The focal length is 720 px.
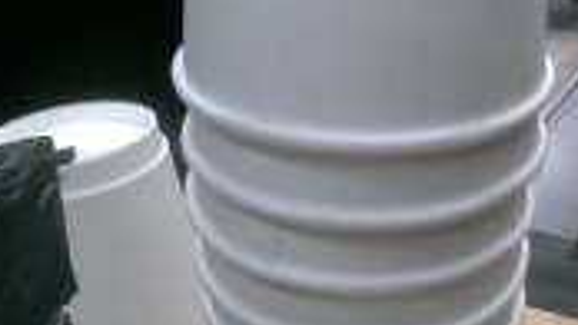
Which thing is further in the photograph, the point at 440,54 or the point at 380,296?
the point at 380,296

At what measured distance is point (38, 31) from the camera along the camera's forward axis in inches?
53.46

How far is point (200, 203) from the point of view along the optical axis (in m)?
0.168

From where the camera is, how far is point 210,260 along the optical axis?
0.173 metres

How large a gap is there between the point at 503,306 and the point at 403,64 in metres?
0.072

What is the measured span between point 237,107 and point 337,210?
0.028 meters

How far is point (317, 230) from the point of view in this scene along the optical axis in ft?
0.476

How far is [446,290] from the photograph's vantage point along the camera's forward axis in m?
0.154

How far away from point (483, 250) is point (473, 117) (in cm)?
3.5

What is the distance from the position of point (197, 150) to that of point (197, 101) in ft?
0.048

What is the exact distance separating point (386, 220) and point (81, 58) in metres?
1.390

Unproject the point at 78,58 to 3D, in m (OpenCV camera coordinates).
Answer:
(-0.407, -0.206, 1.443)

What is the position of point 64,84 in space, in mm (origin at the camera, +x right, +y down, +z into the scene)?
(-429, -153, 1436)

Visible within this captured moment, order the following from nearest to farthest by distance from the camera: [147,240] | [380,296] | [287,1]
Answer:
1. [287,1]
2. [380,296]
3. [147,240]

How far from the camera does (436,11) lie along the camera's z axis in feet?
0.407

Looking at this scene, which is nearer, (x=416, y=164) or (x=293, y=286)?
(x=416, y=164)

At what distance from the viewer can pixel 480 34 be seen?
128 millimetres

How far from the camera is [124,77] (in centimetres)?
154.6

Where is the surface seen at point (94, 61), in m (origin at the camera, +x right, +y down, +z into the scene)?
(-0.385, -0.205, 1.478)

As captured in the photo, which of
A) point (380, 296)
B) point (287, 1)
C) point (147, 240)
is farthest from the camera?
point (147, 240)

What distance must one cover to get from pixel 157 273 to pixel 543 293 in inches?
57.99

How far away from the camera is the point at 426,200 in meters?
0.139
